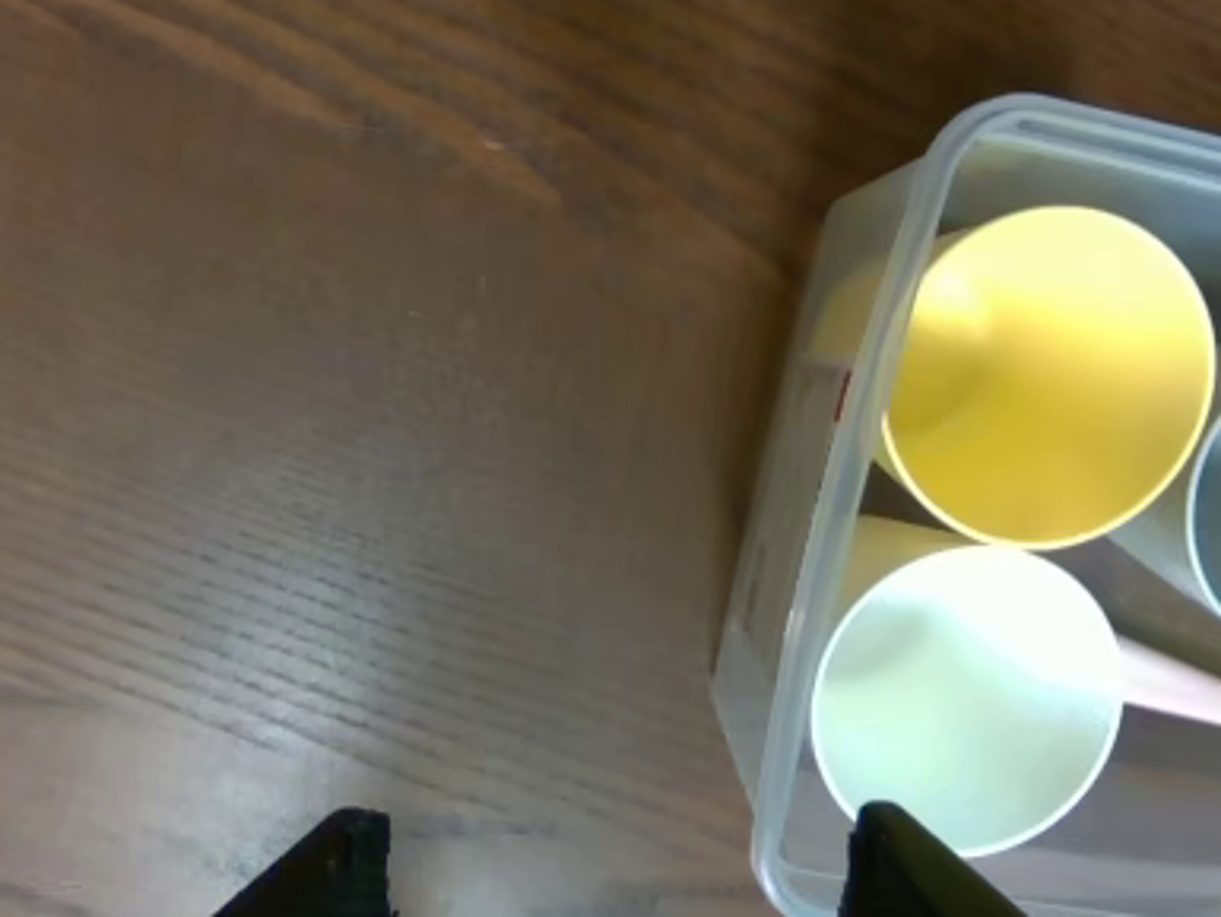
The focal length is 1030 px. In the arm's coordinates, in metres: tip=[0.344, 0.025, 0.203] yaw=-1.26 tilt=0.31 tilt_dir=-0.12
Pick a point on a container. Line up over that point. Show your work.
Container: pixel (794, 607)
Spot straight below the gripper: (496, 484)
Error right in the picture: about 0.060 m
Error up in the picture: about -0.012 m
Picture right, in the arm's axes = (cos(yaw), sin(yaw)) = (cos(-1.26), sin(-1.26)) = (0.306, -0.952)
Picture up, in the arm's axes = (-sin(yaw), cos(yaw)) = (0.952, 0.306)
Move = error right * picture right + error up * picture up = 0.060 * (0.306, -0.952) + (-0.012) * (0.952, 0.306) = (0.007, -0.061) m
Target = tip + move = (0.344, 0.025) + (0.007, -0.061) = (0.351, -0.036) m
Distance to move = sqrt(0.007^2 + (-0.061)^2) = 0.061 m
Already lined up (within 0.02 m)? 0.061 >= 0.02, so no
